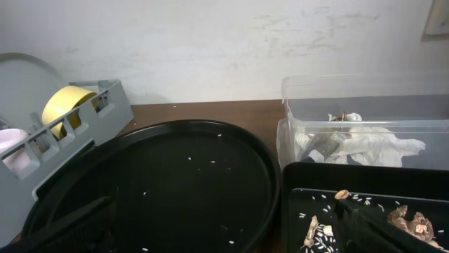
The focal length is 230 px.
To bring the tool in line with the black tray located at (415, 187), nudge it right.
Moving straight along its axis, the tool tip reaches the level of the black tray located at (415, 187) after 6 inches.
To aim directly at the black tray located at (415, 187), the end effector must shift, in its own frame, down.
